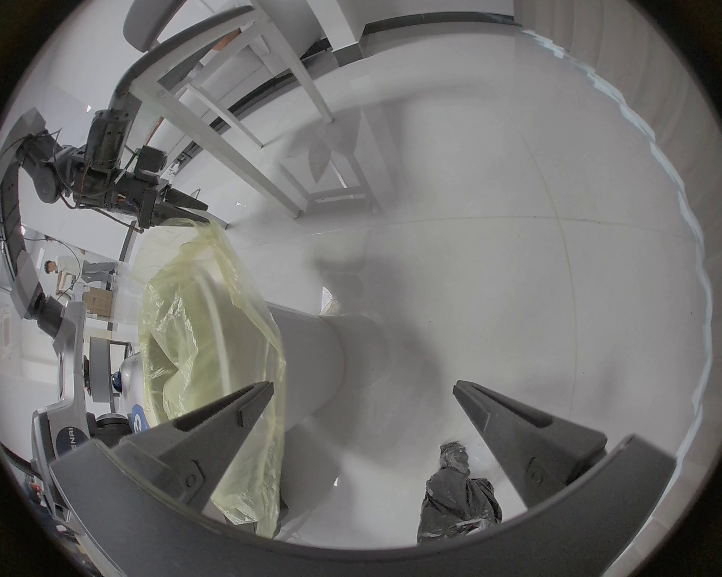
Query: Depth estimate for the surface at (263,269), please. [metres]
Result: Approximately 0.451 metres.
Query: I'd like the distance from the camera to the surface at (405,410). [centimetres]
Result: Roughly 27.6 centimetres from the viewpoint.
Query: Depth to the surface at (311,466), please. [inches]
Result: 12.0 inches, roughly.
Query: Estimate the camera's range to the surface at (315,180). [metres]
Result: About 0.456 metres from the camera.
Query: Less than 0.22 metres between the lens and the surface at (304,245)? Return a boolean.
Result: false
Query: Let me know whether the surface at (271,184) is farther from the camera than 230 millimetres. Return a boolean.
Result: true
